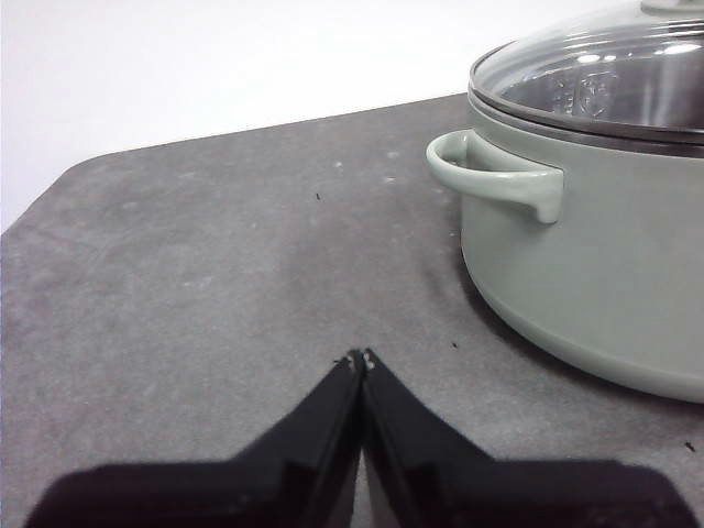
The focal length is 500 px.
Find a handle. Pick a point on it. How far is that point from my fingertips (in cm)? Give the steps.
Where the fingertips would meet: pixel (360, 365), depth ≈ 13.3 cm
Handle: pixel (512, 178), depth ≈ 21.1 cm
Forward = object depth − fingertip depth = 21.1 − 13.3 = 7.8 cm
Right of the fingertips ≈ 6.4 cm
Down from the fingertips ≈ -6.3 cm
Distance = √(forward² + right² + down²) = √(7.8² + 6.4² + (-6.3)²) = 11.9 cm
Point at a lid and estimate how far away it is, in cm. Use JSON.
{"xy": [600, 54], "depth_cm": 34.0}
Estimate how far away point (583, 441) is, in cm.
23.9
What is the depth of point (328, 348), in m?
0.319
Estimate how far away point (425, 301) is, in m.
0.344
